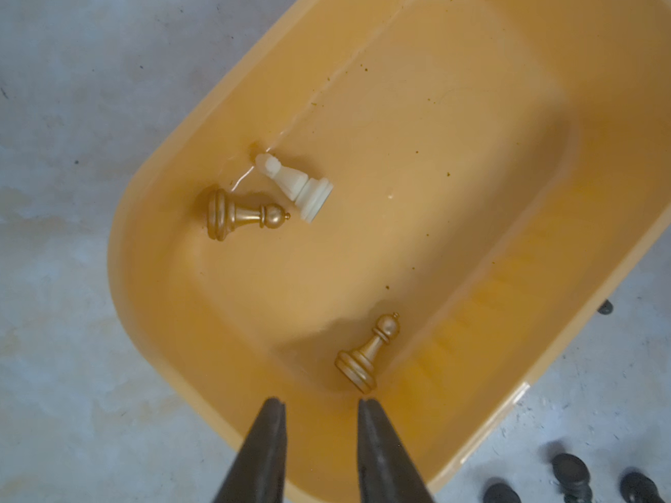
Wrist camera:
If a laser dot intended for the black pawn at column 571, row 472 fell on the gold pawn at column 353, row 361, would the dot be off to the right or left of where it should be?
a. left
b. right
Answer: a. left
Were the photo printed and hung upside down on a wall, which of the gold pawn at column 353, row 361 or the black pawn at column 571, row 472 would be seen nearer the floor?
a. the gold pawn
b. the black pawn
Answer: a. the gold pawn
After swapping the positions of the black pawn at column 571, row 472 and the gold pawn at column 353, row 361 in an editor, which side of the gold pawn at column 353, row 361 is the black pawn at column 571, row 472 on, right or left?
a. left
b. right
Answer: a. left
